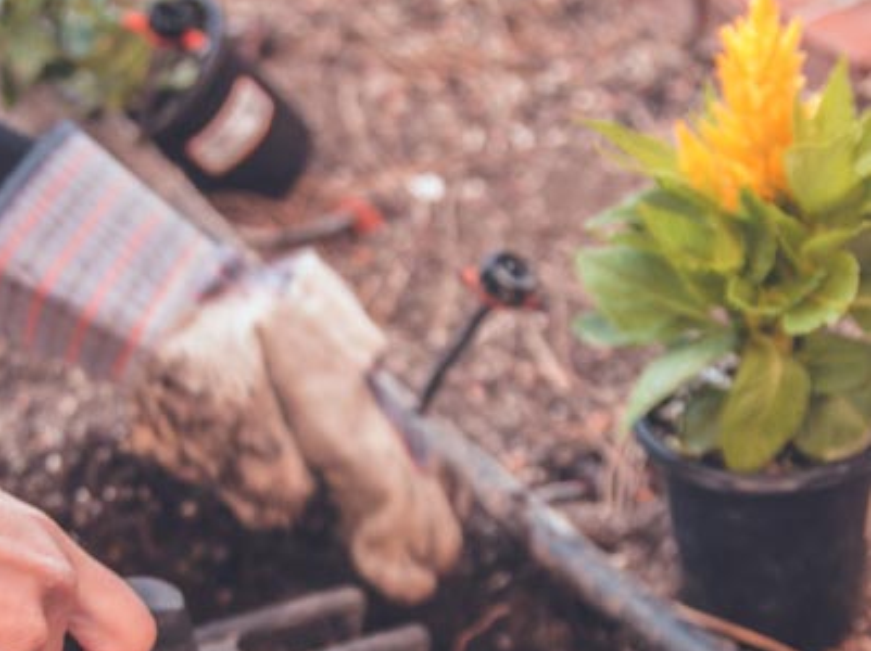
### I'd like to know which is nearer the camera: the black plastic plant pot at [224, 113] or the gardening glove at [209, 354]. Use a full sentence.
The black plastic plant pot at [224, 113] and the gardening glove at [209, 354] differ in depth, and the closer of them is the gardening glove.

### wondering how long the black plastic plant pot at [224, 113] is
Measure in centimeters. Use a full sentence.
The estimated length of the black plastic plant pot at [224, 113] is 11.7 cm.

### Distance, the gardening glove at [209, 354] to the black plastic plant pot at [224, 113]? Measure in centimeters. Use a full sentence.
The Euclidean distance from the gardening glove at [209, 354] to the black plastic plant pot at [224, 113] measures 31.4 cm.

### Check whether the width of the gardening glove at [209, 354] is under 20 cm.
Yes.

